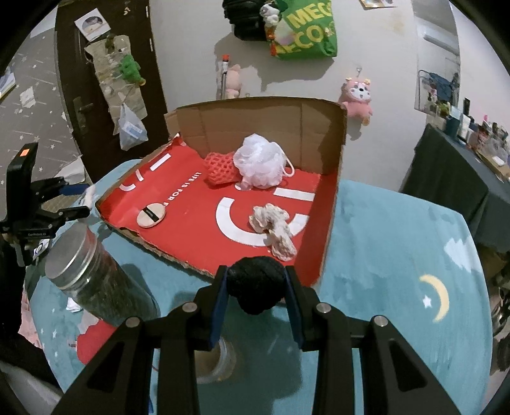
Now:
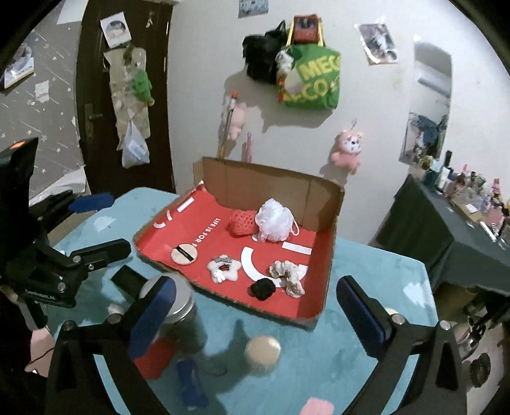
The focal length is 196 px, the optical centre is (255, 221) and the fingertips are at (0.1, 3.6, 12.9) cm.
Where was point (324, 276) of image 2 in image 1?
[326, 225]
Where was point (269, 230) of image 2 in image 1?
[251, 171]
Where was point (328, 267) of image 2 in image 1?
[330, 211]
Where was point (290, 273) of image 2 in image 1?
[275, 221]
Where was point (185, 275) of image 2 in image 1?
[147, 239]
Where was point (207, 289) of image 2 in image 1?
[165, 253]
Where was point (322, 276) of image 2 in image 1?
[324, 226]
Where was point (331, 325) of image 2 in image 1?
[345, 302]
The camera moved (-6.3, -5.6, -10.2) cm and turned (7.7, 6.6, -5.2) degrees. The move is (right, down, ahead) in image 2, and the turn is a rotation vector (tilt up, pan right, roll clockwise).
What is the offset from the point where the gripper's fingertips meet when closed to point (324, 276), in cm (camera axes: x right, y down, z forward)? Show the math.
Same point in image 1: (326, 225)
Lens distortion: too large to triangulate
Depth ~ 29.6 cm
Right of the camera ~ 11.3 cm
Down from the camera ~ 8.9 cm
Offset = (right, down, depth) - fingertips = (11.3, 8.9, 29.6) - (0.1, 3.6, 12.9) = (11.2, 5.3, 16.7) cm
Between the fingers? no
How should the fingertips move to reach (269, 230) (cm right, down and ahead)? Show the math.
Same point in image 1: (251, 171)
Lens distortion: small
With the camera's turn undone = (251, 171) rotated by (-7.7, -6.6, 5.2) degrees = (232, 197)
Disparity in x = 232 - 269 = -37 px
Pixels from centre = 232 - 255 = -23 px
Depth = (focal length * move right - pixels from centre * move ahead) / disparity = (196 * (-6.3) - (-23) * (-10.2)) / (-37) = (-1234.8 - 234.6) / (-37) = -1469.4 / (-37) = 39.7 cm
Right of the camera = (x - centre x) * depth / focal length = (269 - 255) * 39.7 / 196 = 2.8 cm
Down from the camera = (y - centre y) * depth / focal length = (230 - 221) * 39.7 / 196 = 1.8 cm
Offset = (right, down, depth) - fingertips = (2.8, 1.8, 39.7) - (0.1, 3.6, 12.9) = (2.7, -1.8, 26.8) cm
Between the fingers? no
